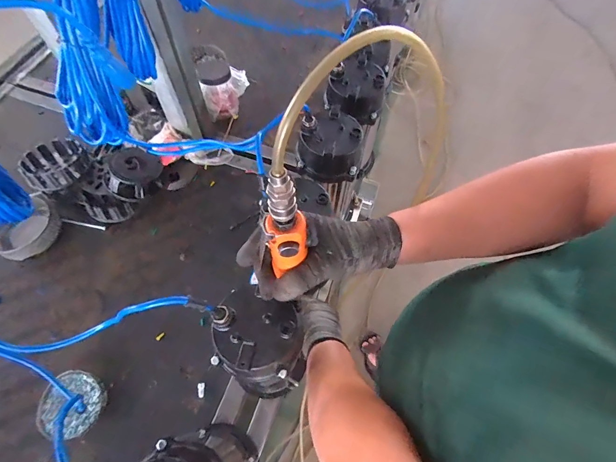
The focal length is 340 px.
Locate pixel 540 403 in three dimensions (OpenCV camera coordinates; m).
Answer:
(0.148, 0.110, 0.217)

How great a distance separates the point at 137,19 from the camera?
51.2cm

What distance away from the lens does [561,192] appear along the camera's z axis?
352 mm

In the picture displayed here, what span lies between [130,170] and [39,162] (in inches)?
8.67

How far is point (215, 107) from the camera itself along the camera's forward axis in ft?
2.964

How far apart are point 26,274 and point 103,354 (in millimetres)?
273

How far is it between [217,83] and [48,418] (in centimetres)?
79.8

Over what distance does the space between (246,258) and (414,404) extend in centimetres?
21.9

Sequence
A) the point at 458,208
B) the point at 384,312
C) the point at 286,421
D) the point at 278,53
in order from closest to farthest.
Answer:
the point at 458,208, the point at 278,53, the point at 286,421, the point at 384,312

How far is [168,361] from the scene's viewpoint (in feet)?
2.170

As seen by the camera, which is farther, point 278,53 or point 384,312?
point 384,312

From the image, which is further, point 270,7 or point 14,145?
point 270,7

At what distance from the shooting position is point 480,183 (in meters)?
0.390

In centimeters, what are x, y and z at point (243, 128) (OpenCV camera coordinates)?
(-18.3, -29.4, 97.8)

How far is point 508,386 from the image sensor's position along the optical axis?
24.3 cm

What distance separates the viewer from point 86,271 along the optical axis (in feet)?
2.483

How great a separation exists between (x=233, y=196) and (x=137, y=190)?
0.212m

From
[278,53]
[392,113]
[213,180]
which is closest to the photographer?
[213,180]

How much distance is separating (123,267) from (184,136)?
33.4 cm

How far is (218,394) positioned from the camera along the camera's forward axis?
637 mm

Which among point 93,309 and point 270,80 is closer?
point 93,309

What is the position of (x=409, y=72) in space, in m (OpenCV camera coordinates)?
(0.649, -1.013, 2.181)

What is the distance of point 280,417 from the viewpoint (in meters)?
1.276
